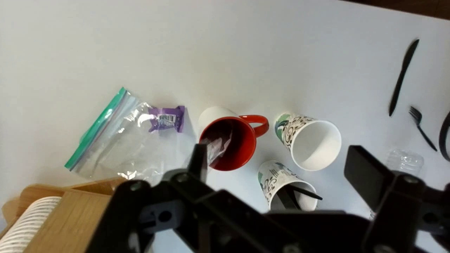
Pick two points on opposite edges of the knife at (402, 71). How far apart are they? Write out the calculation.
Real size ≈ 14.9 cm
Edges: (388, 112), (414, 41)
Apparent size = √((414 - 388)² + (112 - 41)²) = 76 px
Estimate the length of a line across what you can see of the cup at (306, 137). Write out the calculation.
Real size ≈ 8.4 cm
Edges: (300, 167), (312, 117)
Apparent size = √((312 - 300)² + (167 - 117)²) = 51 px
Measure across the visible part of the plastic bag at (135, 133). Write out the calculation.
Real size ≈ 14.4 cm
Edges: (122, 177), (145, 102)
Apparent size = √((145 - 122)² + (177 - 102)²) = 78 px
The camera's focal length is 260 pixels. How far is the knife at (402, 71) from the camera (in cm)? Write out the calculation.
Depth = focal length × real size / apparent size = 260 × 14.9 / 76 = 51.0 cm
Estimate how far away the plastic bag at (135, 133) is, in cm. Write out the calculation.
Depth = focal length × real size / apparent size = 260 × 14.4 / 78 = 48.0 cm
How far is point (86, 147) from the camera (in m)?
0.445
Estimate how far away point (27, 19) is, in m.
0.382
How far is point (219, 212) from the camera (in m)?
0.086
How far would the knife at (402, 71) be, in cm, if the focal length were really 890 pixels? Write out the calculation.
Depth = focal length × real size / apparent size = 890 × 14.9 / 76 = 174.5 cm
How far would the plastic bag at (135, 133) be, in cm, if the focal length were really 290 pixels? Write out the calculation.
Depth = focal length × real size / apparent size = 290 × 14.4 / 78 = 53.5 cm
